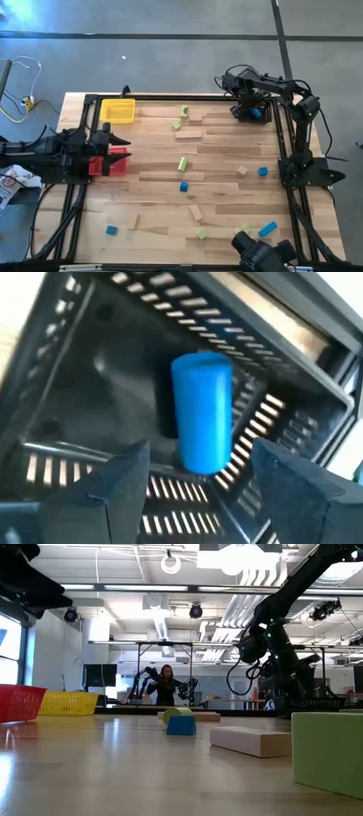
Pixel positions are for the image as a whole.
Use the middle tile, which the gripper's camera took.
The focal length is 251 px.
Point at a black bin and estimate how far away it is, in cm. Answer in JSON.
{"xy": [83, 382], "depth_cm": 12.2}
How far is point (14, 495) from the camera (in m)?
0.099
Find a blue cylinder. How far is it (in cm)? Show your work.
Location: (203, 413)
Endpoints: (200, 352), (203, 474)
Span in pixels = sqrt((203 - 200)^2 + (474 - 352)^2) = 122 px
True span: about 7.1 cm
Depth = focal length * true span / span in pixels = 251 * 7.1 / 122 = 14.6 cm
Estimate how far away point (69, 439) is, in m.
0.131
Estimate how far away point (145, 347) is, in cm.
12.9
